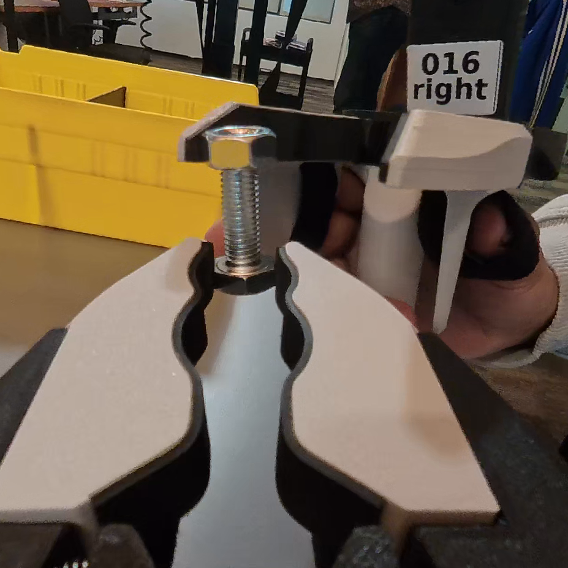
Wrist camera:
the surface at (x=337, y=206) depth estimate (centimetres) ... 20.6
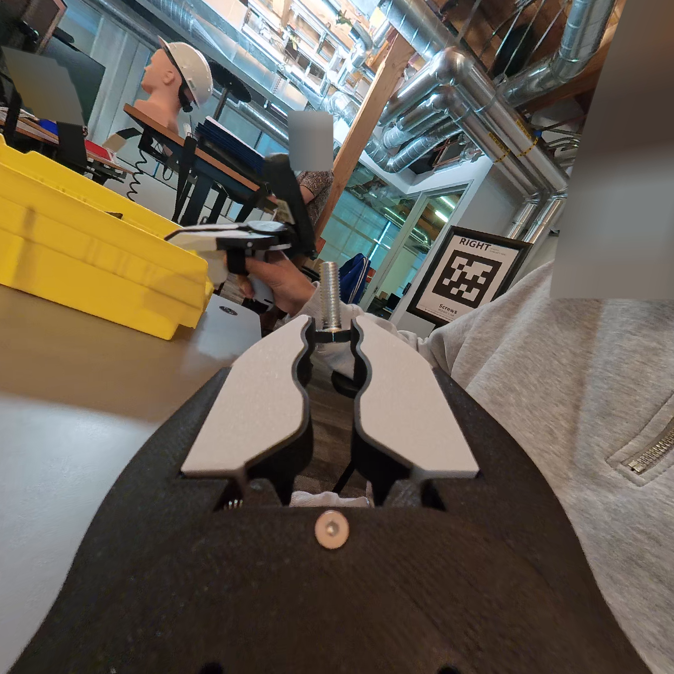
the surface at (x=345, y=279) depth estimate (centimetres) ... 213.0
